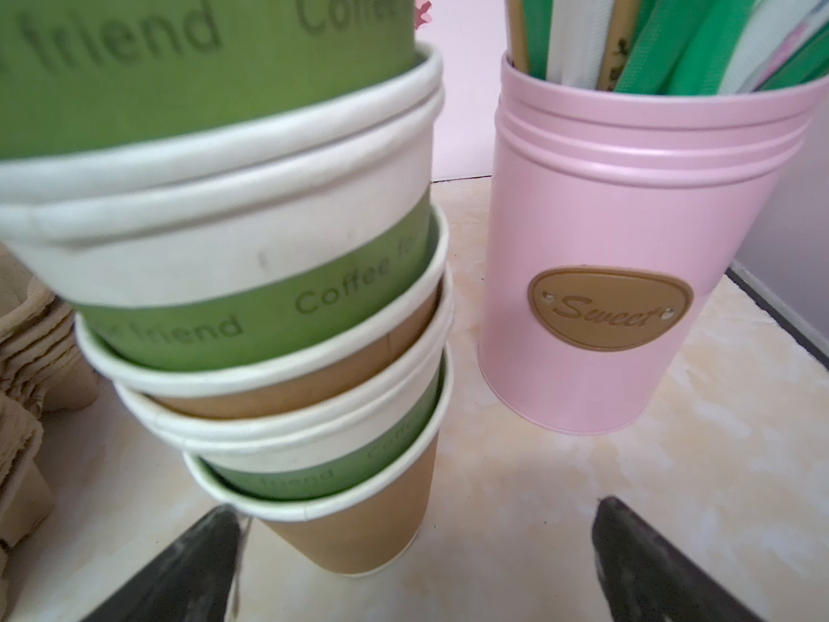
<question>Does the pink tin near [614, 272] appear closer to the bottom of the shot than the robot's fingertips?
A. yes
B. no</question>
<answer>B</answer>
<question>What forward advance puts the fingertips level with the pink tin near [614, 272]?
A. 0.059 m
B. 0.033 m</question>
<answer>A</answer>
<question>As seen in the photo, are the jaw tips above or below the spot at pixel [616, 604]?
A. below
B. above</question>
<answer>B</answer>
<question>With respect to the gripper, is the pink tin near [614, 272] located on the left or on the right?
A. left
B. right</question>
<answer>B</answer>
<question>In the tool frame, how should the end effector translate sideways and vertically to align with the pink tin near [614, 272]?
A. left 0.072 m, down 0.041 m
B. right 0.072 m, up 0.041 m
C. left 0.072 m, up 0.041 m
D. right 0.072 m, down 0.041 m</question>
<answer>B</answer>
